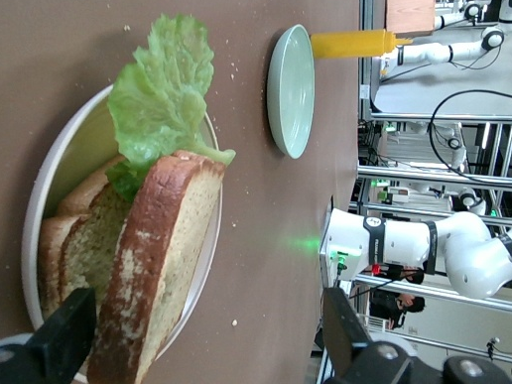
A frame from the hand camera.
* **required fingertip move to reach the lettuce at (162,90) (cm; positive means right and up and forward):** (-2.9, 9.0, 4.9)
* **forward reach from fingertips to the plate at (81,148) (cm):** 5.9
* **the plate at (81,148) side-to-side offset from the gripper axis (cm; use signs: + is right):** -7.7
* **the top slice at (158,255) left/right of gripper:** left
* **Wrist image vertical direction from the tool axis for the top slice at (158,255):** up
* **measured depth of the top slice at (158,255) (cm):** 15.4
